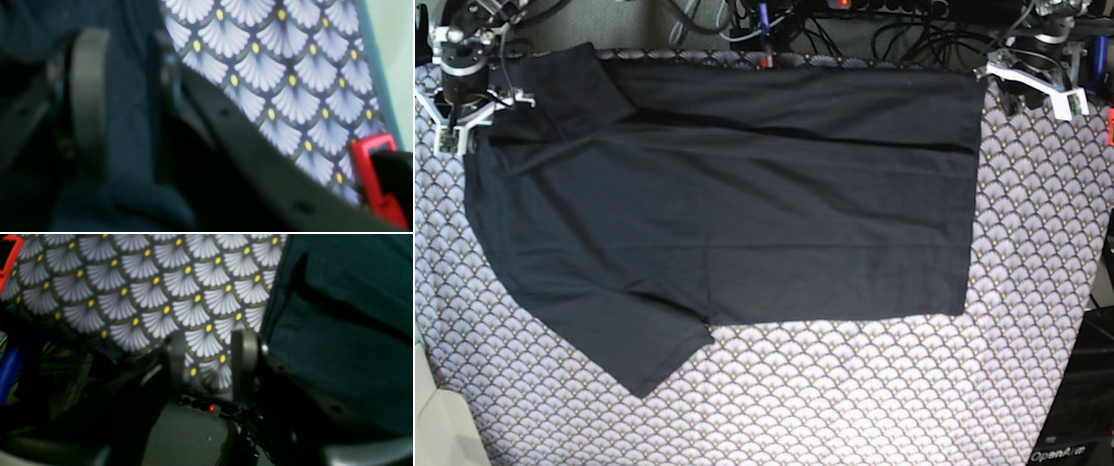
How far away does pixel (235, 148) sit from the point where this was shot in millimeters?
75
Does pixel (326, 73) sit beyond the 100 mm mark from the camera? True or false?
true
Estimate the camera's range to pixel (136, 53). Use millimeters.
181
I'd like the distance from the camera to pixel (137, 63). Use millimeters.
180
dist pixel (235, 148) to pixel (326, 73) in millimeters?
188
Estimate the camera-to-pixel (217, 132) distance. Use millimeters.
79
